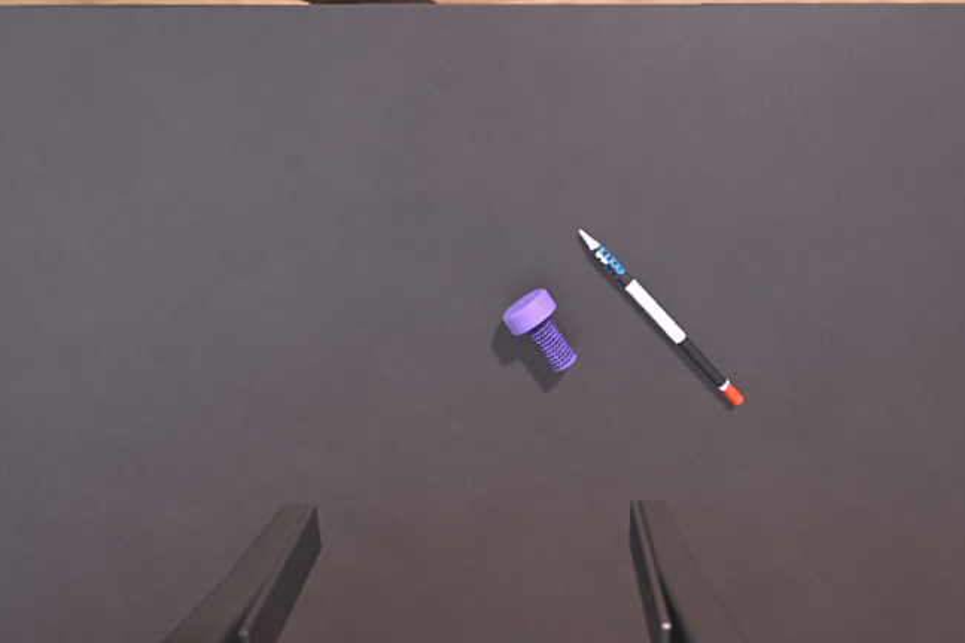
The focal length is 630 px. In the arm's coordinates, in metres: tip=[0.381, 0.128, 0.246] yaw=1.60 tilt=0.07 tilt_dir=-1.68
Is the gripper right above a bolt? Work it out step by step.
Bolt: pixel (539, 326)
Going straight down, the gripper lands at: (544, 249)
Error right in the image ≈ -0.001 m
Error up in the image ≈ -0.041 m
Image right, in the arm's axes = (cos(yaw), sin(yaw)) = (cos(1.60), sin(1.60)) = (-0.029, 1.000)
Image up, in the arm's axes = (-sin(yaw), cos(yaw)) = (-1.000, -0.029)
Move = error right × image right + error up × image up = -0.001 × (-0.029, 1.000) + (-0.041) × (-1.000, -0.029) = (0.041, 0.000) m
Goal = tip + move = (0.381, 0.128) + (0.041, 0.000) = (0.422, 0.128) m
Length of the move = √(0.041² + 0.000²) = 0.041 m
Lined up (within 0.02 m)? 0.041 ≥ 0.02, so no
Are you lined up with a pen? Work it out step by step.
Pen: pixel (663, 320)
Going straight down, the gripper lands at: (544, 249)
Error right in the image ≈ 0.072 m
Error up in the image ≈ -0.041 m
Image right, in the arm's axes = (cos(yaw), sin(yaw)) = (cos(1.60), sin(1.60)) = (-0.029, 1.000)
Image up, in the arm's axes = (-sin(yaw), cos(yaw)) = (-1.000, -0.029)
Move = error right × image right + error up × image up = 0.072 × (-0.029, 1.000) + (-0.041) × (-1.000, -0.029) = (0.039, 0.073) m
Goal = tip + move = (0.381, 0.128) + (0.039, 0.073) = (0.420, 0.201) m
Length of the move = √(0.039² + 0.073²) = 0.083 m
Lined up (within 0.02 m)? 0.083 ≥ 0.02, so no
